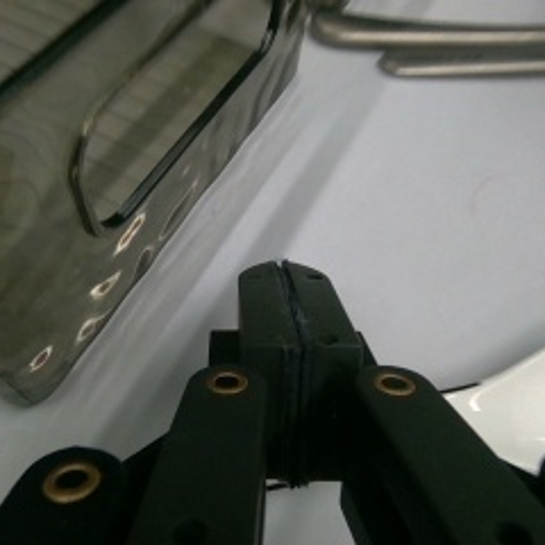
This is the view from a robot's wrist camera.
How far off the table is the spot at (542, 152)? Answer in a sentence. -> Measured up from the table, the spot at (542, 152) is at 0.000 metres.
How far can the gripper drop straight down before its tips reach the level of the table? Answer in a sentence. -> The tool tip's height over the table is 0.021 metres.
